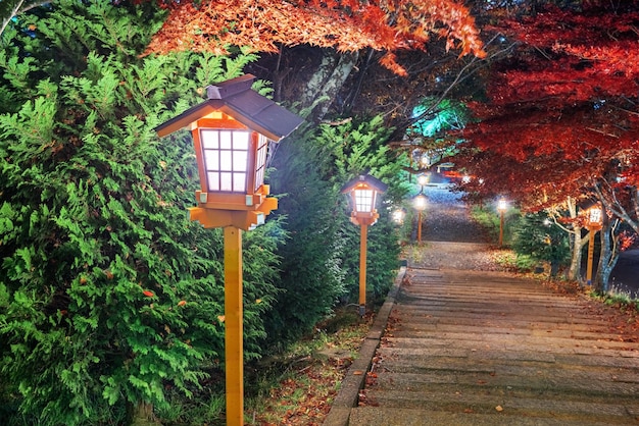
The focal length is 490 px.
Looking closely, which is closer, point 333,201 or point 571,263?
point 333,201

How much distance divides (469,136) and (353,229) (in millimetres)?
3921

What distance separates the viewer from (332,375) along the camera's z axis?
273 inches

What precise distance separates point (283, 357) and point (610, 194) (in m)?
11.7

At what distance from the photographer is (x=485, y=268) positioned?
84.1 feet

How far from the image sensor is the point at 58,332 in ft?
14.4

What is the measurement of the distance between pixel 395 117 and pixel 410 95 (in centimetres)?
98

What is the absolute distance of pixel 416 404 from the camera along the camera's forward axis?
5.72 meters

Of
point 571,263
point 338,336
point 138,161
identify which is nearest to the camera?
point 138,161

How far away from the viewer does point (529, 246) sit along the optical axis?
24188 mm

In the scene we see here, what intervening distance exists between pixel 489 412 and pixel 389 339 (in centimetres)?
322

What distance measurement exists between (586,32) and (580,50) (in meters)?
1.35

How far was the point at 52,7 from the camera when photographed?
5207mm

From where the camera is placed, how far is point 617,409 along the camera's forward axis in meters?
5.55

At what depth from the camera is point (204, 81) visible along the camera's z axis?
5457mm

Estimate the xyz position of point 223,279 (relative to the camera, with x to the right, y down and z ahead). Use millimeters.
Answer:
(-1093, 758, 5562)

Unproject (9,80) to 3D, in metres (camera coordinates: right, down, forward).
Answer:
(-2.95, -1.27, 4.67)

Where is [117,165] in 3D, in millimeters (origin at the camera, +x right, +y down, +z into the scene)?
(-1899, -447, 4625)

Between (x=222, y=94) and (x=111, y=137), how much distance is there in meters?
1.73

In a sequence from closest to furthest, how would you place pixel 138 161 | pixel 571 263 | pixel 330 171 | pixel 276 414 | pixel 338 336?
pixel 138 161 < pixel 276 414 < pixel 338 336 < pixel 330 171 < pixel 571 263

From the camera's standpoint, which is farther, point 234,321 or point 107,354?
point 107,354

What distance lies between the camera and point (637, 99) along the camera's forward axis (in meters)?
9.95

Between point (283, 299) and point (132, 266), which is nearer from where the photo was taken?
point (132, 266)
